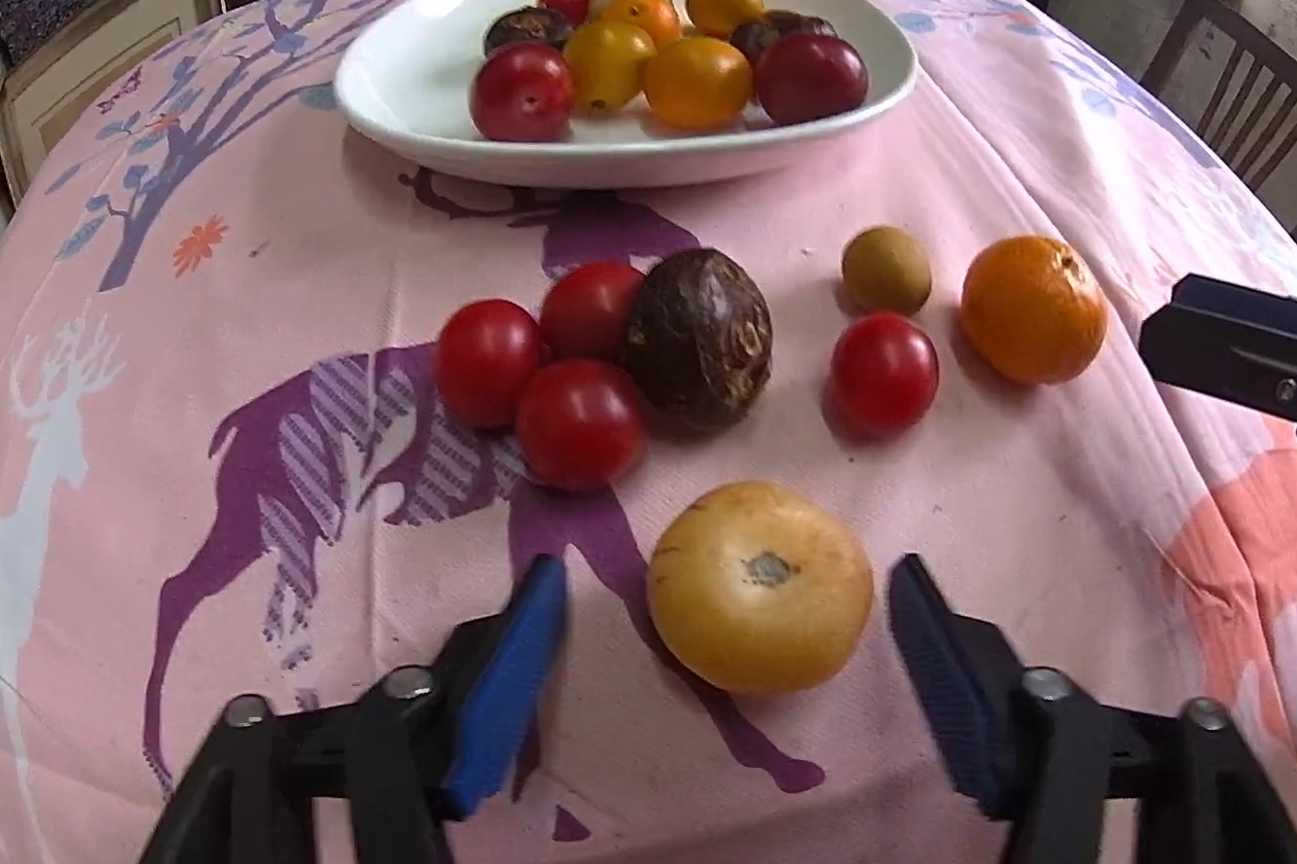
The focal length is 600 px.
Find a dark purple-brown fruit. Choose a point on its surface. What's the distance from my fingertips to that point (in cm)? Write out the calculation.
Where the fingertips would meet: at (724, 572), depth ~ 13.1 cm
Dark purple-brown fruit: at (698, 326), depth ~ 12.6 cm
Ahead = object depth - fingertip depth = 12.6 - 13.1 = -0.5 cm
Right of the fingertips ~ -0.6 cm
Down from the fingertips ~ -5.4 cm
Total distance = sqrt(ahead**2 + right**2 + down**2) = sqrt((-0.5)**2 + (-0.6)**2 + (-5.4)**2) = 5.5 cm
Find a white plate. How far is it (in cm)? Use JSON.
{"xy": [401, 85], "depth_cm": 20.8}
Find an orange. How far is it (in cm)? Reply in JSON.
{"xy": [1033, 308], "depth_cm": 14.5}
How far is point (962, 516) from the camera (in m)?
0.15
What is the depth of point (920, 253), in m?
0.17
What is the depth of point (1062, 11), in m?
1.14
